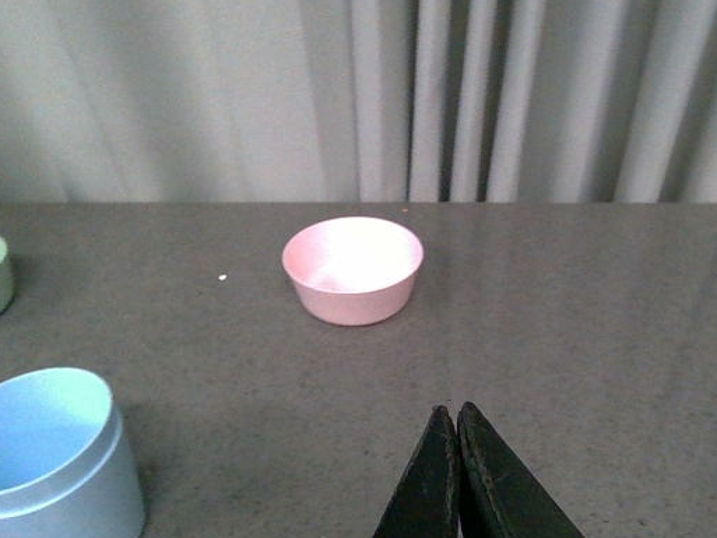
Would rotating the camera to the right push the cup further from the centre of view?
yes
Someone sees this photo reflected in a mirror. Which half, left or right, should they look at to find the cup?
right
